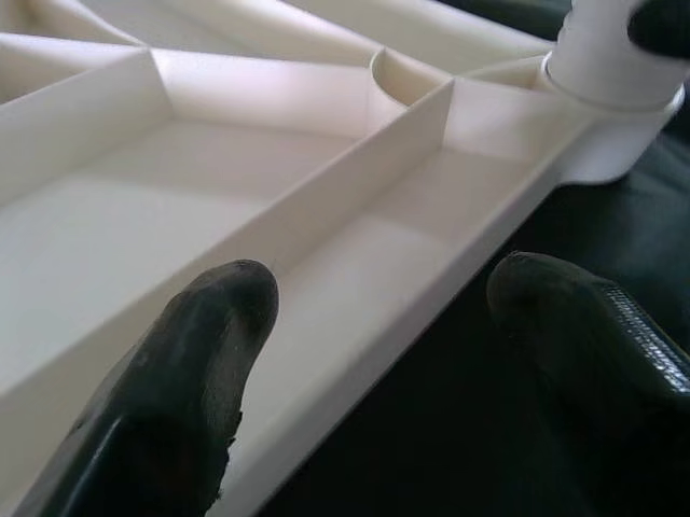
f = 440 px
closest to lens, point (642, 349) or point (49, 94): Point (642, 349)
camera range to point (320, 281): 5.8in
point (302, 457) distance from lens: 4.5in
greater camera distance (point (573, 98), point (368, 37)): Point (368, 37)
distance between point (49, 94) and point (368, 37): 6.2in
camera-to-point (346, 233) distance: 6.5in
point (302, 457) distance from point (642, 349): 3.3in
